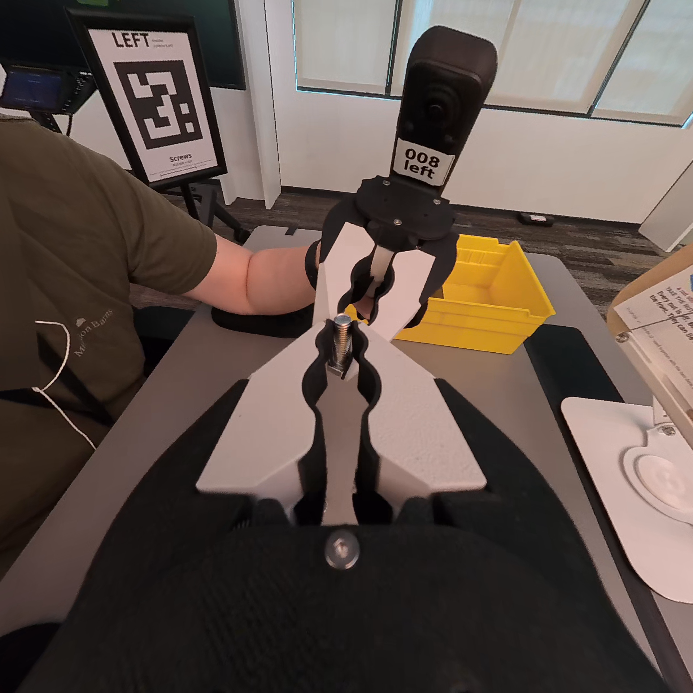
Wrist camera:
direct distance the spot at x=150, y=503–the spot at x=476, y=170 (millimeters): 3125
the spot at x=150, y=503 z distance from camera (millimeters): 61
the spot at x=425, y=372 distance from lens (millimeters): 98
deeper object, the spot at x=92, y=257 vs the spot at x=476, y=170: spot at x=476, y=170
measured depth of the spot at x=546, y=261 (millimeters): 703
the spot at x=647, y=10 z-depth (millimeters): 1856
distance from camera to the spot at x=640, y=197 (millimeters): 2538
